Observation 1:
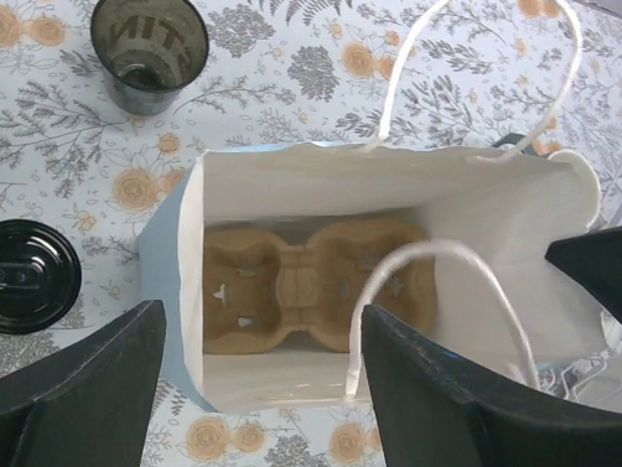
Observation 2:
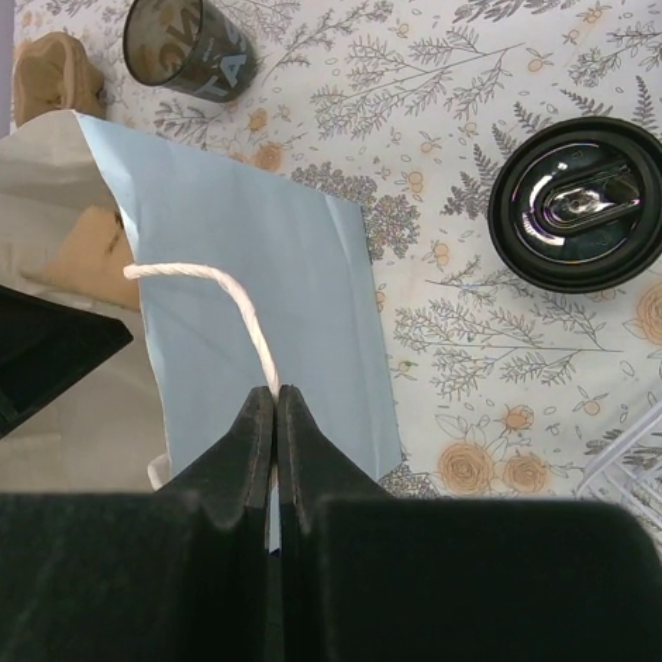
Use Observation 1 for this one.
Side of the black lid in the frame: left.
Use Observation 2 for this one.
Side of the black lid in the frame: right.
